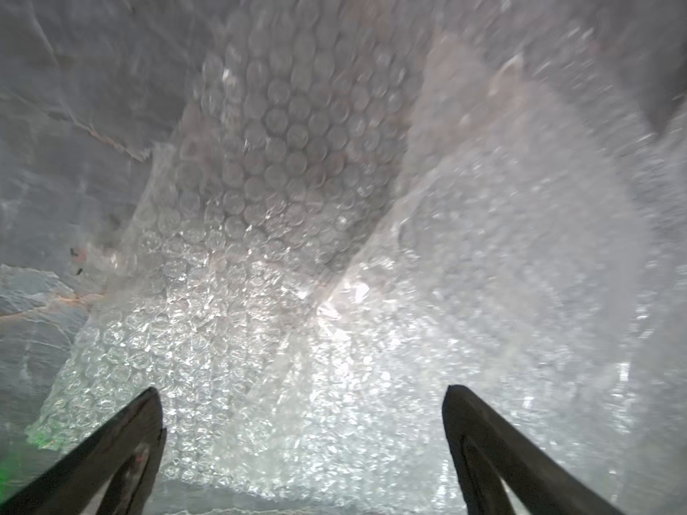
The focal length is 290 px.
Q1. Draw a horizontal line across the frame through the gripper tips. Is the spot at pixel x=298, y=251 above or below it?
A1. above

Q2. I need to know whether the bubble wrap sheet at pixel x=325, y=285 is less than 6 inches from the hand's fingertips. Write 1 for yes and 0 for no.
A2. 1

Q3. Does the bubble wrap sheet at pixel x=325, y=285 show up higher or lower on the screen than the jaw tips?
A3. higher

